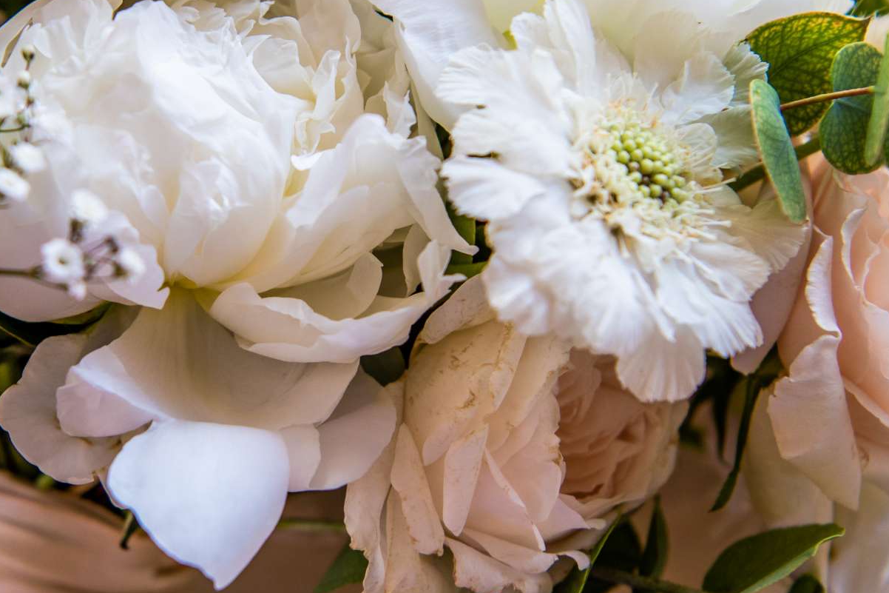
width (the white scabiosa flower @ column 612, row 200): 0.07 m.
